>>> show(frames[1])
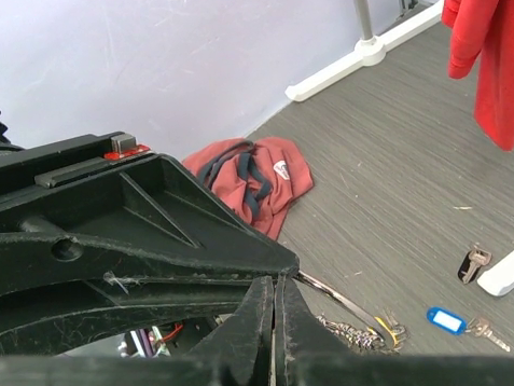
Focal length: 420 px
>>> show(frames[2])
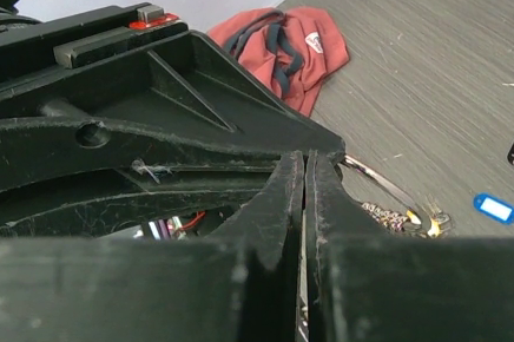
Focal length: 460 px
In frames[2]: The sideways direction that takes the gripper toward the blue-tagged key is right.
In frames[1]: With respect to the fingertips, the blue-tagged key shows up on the right side of the frame.
